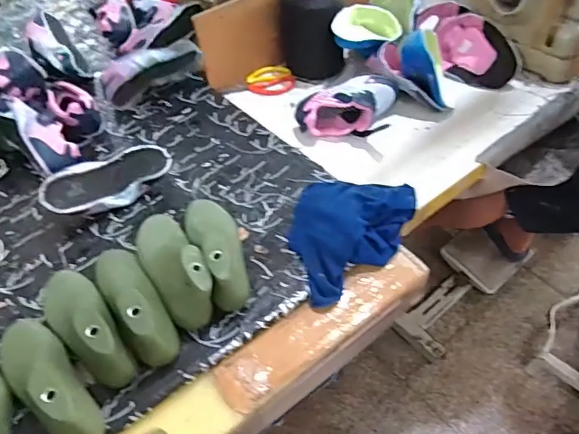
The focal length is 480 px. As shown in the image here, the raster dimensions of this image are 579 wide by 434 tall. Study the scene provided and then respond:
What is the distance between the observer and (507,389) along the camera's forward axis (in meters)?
1.30

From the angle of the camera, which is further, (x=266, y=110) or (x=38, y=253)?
(x=266, y=110)

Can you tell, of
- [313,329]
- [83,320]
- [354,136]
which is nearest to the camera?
[83,320]

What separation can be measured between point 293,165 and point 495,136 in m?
0.39

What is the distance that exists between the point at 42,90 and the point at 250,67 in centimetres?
42.0

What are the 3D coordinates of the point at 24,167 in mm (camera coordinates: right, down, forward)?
(-487, -87, 944)

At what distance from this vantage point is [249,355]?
637mm

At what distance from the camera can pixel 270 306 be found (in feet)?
2.20

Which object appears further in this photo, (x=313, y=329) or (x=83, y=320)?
(x=313, y=329)

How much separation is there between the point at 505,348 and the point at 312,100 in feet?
3.16

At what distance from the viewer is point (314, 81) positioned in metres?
1.11

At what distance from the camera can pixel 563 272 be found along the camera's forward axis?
1640mm

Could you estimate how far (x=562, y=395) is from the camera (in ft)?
4.15

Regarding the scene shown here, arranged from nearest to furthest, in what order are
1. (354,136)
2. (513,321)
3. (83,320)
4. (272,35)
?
(83,320) → (354,136) → (272,35) → (513,321)

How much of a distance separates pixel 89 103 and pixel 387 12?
67.0 centimetres

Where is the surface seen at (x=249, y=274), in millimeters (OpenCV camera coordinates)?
(-57, 86, 714)

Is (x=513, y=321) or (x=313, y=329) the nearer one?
(x=313, y=329)

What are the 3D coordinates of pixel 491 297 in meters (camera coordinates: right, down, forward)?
(0.651, 0.261, 1.491)

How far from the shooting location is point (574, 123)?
105.6cm

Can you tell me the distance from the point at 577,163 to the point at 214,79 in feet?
2.56

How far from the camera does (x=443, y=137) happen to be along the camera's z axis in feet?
3.04

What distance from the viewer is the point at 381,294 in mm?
694

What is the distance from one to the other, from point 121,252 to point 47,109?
1.357 ft
